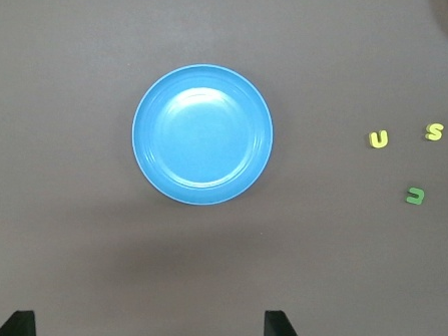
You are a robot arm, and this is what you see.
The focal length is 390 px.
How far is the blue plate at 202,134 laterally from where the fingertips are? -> 49 millimetres to the right.
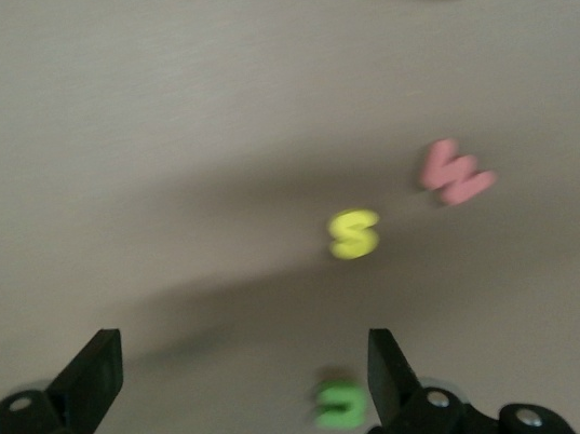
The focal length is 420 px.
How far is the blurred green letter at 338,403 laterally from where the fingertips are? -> 47 millimetres to the right.
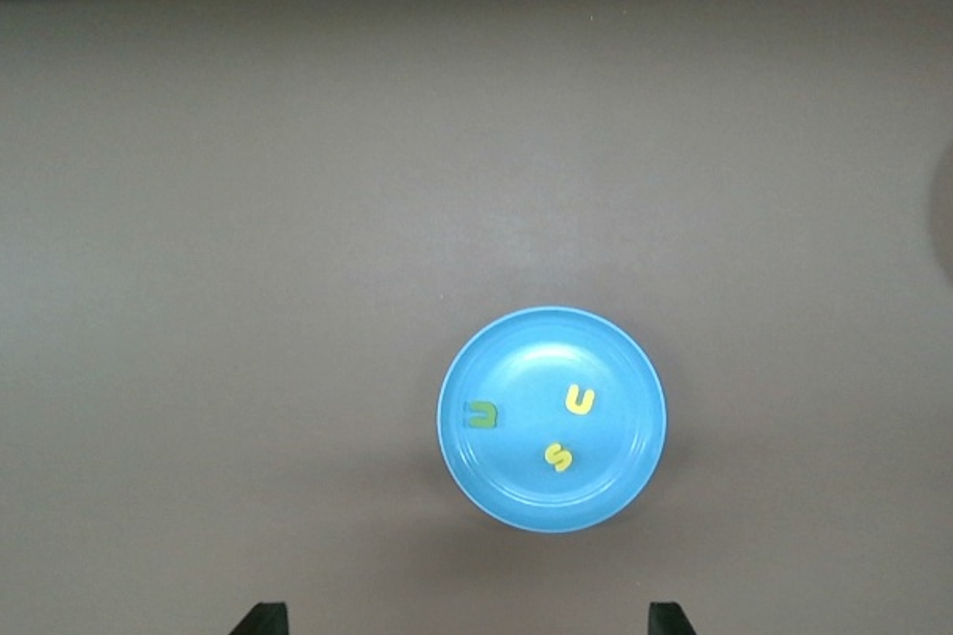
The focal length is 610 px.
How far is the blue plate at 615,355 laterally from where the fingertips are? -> 103 millimetres to the right.
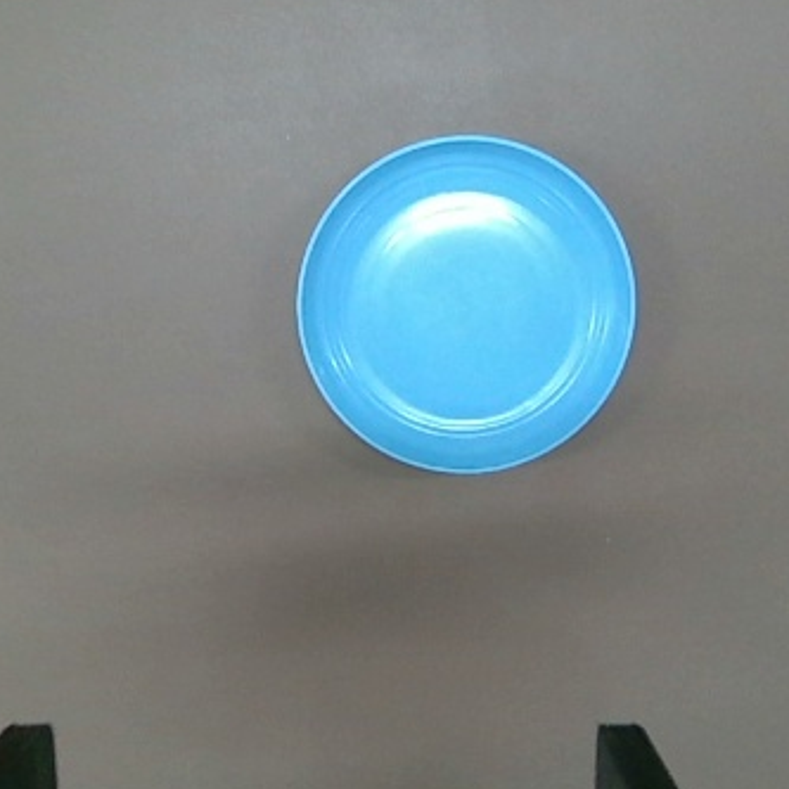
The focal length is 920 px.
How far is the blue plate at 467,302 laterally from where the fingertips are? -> 59 millimetres to the right.
